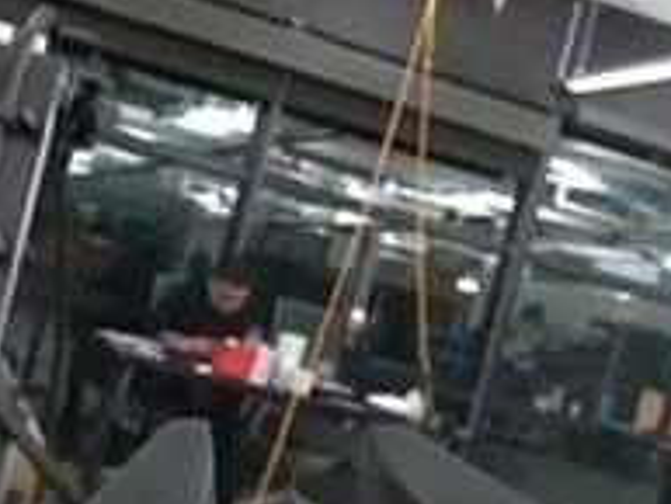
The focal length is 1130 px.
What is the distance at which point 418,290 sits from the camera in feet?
16.730

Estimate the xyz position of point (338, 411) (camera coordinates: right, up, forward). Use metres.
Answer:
(0.000, -0.672, 4.767)

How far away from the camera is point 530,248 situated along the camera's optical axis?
17.338ft

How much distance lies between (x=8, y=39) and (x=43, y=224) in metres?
0.078

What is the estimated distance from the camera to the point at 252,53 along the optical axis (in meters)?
4.910

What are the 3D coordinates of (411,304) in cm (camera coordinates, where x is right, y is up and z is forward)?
(32.4, -23.4, 512.2)

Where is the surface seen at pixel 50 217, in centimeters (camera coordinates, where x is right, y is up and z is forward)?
(-11.0, 1.3, 42.4)

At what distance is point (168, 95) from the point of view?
4821mm

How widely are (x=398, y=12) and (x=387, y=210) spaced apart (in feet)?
2.917

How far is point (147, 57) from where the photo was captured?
15.705ft

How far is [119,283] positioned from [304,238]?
0.834 m

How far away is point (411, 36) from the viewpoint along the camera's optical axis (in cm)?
514.2

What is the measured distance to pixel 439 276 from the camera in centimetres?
516.1

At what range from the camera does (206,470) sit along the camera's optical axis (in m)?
0.093

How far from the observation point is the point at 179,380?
14.652ft
